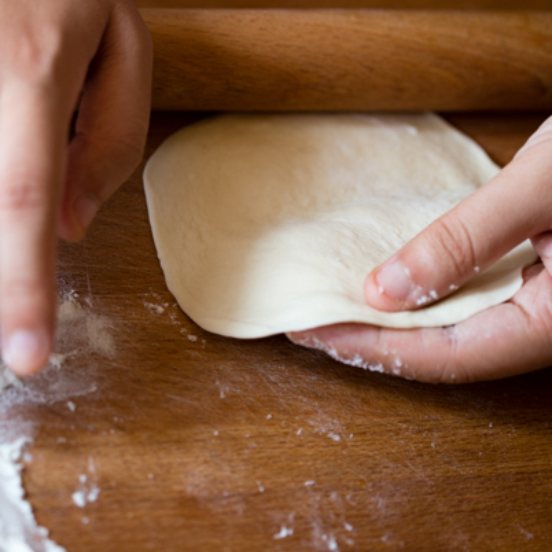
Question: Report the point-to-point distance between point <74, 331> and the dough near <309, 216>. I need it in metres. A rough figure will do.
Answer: 0.07 meters

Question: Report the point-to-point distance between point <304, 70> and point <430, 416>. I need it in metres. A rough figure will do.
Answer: 0.11 meters

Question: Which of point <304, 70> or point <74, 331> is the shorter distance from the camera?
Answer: Point <74, 331>

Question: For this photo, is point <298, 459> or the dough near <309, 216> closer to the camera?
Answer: Point <298, 459>

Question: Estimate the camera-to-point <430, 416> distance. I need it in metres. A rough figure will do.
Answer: 0.23 meters

